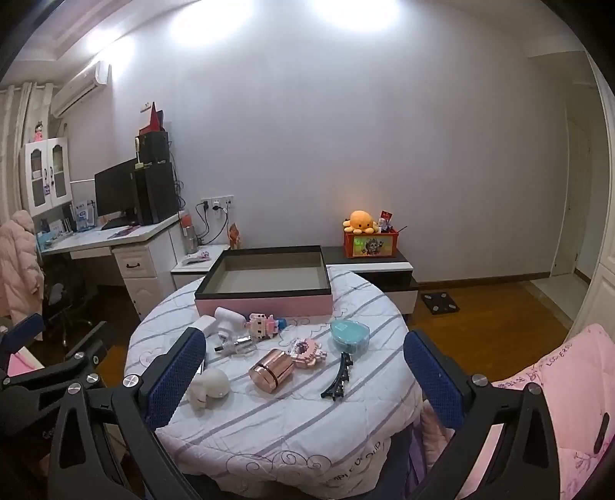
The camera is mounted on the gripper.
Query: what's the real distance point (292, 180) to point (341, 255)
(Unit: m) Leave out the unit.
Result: 0.580
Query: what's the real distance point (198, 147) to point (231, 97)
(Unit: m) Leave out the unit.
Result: 0.408
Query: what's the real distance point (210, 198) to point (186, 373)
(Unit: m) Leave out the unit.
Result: 1.629
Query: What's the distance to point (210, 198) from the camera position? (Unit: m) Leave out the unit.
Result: 1.520
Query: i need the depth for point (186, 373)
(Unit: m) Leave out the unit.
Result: 0.087
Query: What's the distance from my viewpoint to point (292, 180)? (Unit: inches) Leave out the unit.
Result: 58.1
